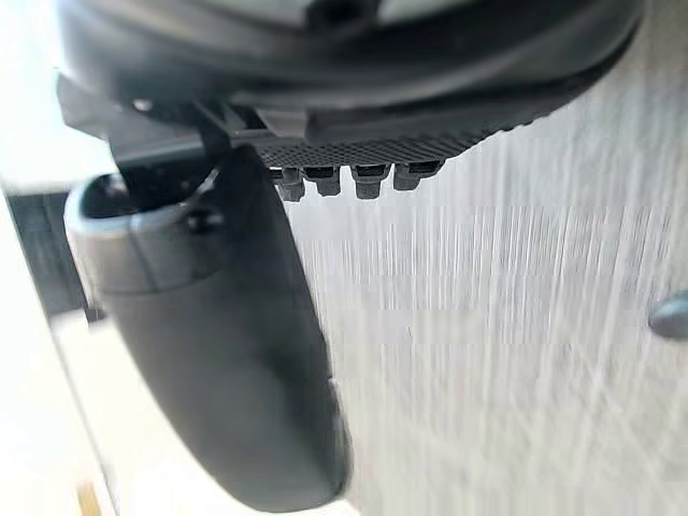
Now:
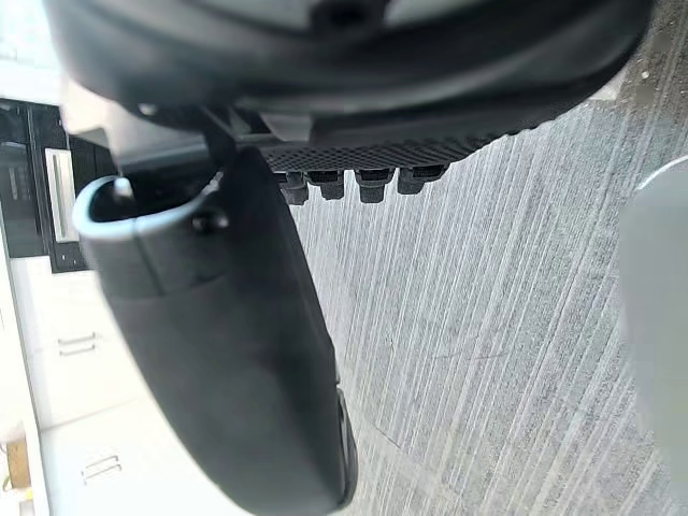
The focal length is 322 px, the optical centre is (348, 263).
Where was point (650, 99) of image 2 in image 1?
hidden
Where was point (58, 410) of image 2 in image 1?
[117, 455]
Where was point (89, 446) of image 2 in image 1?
[152, 484]
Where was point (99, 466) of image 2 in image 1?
[164, 500]
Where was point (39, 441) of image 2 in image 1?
[104, 488]
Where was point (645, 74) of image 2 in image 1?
hidden
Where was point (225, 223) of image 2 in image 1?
on the gripper
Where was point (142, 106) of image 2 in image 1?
on the gripper
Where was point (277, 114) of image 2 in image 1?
on the gripper
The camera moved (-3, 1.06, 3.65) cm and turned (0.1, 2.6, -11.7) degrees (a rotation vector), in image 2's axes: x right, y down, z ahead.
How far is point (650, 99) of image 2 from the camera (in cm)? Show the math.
In image 1: hidden, so can't triangulate
Depth by eye ≈ 47.0 cm
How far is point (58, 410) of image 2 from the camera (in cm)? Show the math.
In image 1: (117, 455)
Lens distortion: small
Without the rotation = (117, 455) rotated by (-0.1, -2.6, 11.7) degrees = (58, 409)
Disparity in y = 409 - 410 = -1 px, too small to triangulate
Depth by eye ≈ 143.4 cm
